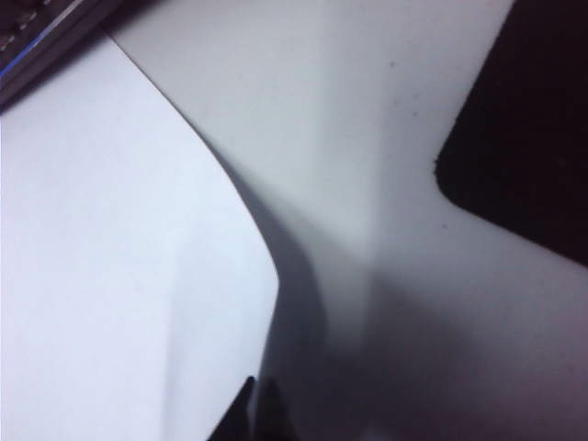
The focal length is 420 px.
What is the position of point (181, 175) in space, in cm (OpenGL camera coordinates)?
(-4.2, 1.6, -14.9)

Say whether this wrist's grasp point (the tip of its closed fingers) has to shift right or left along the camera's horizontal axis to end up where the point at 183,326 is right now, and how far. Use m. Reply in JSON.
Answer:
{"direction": "left", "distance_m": 0.031}

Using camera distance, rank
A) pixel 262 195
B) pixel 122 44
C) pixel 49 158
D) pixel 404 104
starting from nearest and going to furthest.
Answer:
pixel 404 104
pixel 262 195
pixel 122 44
pixel 49 158

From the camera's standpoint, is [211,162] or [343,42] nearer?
[343,42]

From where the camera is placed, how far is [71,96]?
20.4 centimetres

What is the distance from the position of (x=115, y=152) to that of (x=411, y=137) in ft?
0.428

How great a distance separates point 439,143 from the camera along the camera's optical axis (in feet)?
0.308

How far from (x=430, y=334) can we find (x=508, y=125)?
4.7cm

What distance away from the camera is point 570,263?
0.255 feet

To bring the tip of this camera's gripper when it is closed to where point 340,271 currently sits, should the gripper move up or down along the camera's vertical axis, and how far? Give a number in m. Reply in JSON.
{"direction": "up", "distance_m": 0.024}

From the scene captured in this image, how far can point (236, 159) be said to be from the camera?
133 millimetres

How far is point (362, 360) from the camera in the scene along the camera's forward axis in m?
0.103

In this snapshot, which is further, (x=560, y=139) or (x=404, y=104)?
(x=404, y=104)

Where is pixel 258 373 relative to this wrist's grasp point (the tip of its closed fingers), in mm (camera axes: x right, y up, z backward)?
(-3, -8, -26)

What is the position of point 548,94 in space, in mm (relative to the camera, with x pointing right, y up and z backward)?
(48, 24, -81)

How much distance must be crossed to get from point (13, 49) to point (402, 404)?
0.679 feet

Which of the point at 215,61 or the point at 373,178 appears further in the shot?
the point at 215,61

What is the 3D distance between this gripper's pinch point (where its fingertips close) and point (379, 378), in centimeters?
2.8

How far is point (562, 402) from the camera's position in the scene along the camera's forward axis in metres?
0.078

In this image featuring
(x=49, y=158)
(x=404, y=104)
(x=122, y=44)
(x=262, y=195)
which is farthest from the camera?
(x=49, y=158)

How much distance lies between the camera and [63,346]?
0.194 metres

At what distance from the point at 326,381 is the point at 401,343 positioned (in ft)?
0.079

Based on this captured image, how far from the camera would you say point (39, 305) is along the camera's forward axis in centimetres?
21.2

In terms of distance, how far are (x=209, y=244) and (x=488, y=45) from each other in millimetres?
97

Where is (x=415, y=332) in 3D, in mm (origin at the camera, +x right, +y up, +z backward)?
(26, -26, -95)

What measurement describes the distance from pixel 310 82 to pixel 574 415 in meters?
0.097

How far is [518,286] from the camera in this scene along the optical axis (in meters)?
0.083
